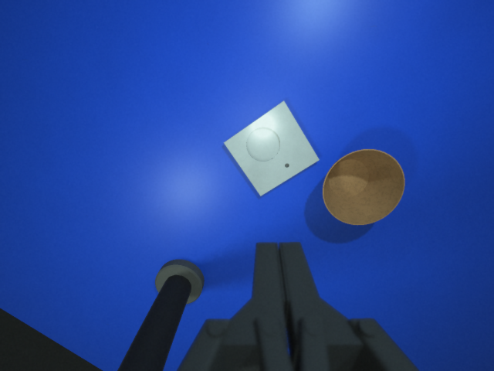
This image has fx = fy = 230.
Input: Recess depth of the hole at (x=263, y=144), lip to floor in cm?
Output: 0.3 cm
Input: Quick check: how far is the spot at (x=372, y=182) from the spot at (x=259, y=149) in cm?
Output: 18.6 cm
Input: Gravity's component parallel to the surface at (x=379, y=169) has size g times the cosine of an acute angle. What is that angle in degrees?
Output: 24 degrees
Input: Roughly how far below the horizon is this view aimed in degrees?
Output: 73 degrees
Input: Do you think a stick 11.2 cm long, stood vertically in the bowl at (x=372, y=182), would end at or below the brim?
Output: No
